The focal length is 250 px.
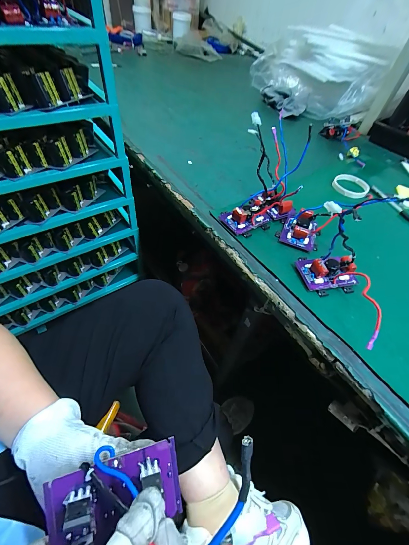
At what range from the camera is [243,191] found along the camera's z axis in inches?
23.21

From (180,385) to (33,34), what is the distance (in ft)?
2.049

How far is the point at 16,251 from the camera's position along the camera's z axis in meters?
0.695

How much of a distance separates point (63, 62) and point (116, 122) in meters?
0.198

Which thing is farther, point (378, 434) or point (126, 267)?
point (126, 267)

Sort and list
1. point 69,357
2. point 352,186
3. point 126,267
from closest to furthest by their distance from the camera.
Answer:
1. point 69,357
2. point 352,186
3. point 126,267

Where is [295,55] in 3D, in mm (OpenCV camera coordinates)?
(434, -1033, 1178)

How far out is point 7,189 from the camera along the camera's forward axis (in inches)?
21.68

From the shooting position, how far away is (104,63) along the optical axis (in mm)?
487

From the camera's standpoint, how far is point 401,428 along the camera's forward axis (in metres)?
0.305

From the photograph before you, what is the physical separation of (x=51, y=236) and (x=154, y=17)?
1.753 meters

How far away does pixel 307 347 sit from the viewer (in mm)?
405

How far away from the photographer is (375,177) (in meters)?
0.833

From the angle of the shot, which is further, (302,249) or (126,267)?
(126,267)

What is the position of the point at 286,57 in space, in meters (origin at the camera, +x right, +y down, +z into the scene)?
(0.399, -1.041, 1.199)

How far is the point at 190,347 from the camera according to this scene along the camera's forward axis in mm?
415

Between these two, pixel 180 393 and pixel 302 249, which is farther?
pixel 302 249

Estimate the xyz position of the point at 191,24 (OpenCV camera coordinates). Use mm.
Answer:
(-79, -1500, 1496)

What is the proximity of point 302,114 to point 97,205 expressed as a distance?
2.795 feet

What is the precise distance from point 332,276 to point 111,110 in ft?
1.877

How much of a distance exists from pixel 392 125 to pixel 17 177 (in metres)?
1.121

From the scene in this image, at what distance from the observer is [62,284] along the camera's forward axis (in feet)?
2.688

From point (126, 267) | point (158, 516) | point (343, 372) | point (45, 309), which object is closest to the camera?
point (158, 516)
